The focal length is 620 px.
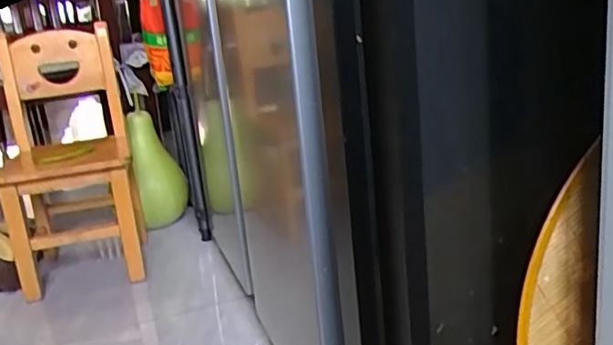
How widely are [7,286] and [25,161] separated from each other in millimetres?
283

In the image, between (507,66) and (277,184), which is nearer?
(507,66)

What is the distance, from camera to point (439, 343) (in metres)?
0.714

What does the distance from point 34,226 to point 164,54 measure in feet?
1.707

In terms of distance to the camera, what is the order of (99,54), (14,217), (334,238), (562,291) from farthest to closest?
(99,54)
(14,217)
(334,238)
(562,291)

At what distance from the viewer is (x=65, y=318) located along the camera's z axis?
1326 mm

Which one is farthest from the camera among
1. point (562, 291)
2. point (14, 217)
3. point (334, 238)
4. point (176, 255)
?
point (176, 255)

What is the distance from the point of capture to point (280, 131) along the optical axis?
1.394 m

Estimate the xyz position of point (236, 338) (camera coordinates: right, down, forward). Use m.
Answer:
(-0.126, 0.296, 1.109)

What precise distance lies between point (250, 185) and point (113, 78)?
43.7 cm

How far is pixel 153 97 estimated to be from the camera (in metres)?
1.789

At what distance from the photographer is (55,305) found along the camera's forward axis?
53.23 inches

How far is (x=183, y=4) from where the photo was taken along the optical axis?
1.304 m

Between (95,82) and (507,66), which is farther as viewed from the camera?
(95,82)

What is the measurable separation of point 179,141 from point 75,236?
39.8 centimetres

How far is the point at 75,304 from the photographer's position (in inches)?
53.17

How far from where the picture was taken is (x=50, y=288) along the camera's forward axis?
139.8 centimetres

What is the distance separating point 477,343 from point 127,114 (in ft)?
3.512

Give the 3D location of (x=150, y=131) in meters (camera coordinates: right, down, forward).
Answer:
(-0.406, -0.107, 1.617)

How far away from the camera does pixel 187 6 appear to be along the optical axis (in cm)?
129.3

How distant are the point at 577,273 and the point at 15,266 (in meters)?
1.186

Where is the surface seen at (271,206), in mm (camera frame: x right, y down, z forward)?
(-91, 87, 1607)
